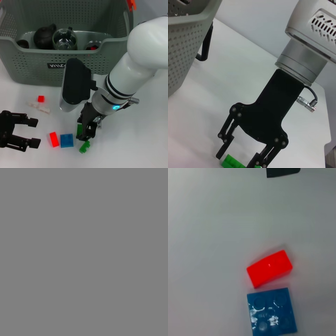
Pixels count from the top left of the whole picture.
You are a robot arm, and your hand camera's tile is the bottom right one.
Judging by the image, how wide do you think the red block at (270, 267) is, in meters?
0.018 meters or so.

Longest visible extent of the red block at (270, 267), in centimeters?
Probably 3.2 centimeters.

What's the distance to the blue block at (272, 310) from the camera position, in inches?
Its depth is about 7.4 inches.

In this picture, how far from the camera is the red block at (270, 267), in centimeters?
That's 19.2 centimeters.

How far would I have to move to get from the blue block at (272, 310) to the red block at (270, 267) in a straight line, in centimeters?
roughly 3.0 centimeters

